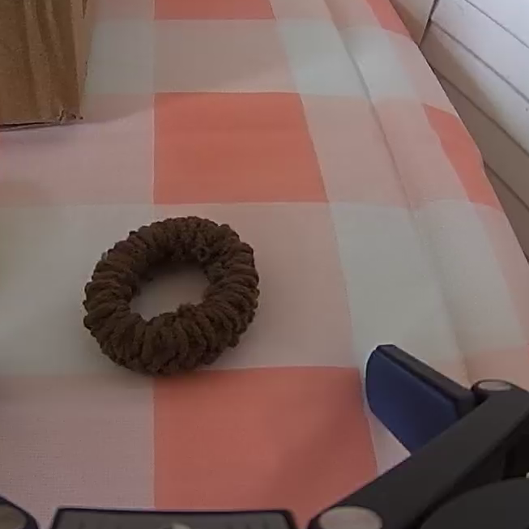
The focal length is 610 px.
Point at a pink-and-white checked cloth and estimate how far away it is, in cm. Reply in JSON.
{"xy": [259, 91], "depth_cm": 22.9}
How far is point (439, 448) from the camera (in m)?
0.07
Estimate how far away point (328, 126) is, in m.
0.22
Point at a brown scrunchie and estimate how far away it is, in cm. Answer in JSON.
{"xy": [187, 337], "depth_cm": 14.4}
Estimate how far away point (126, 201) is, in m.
0.19
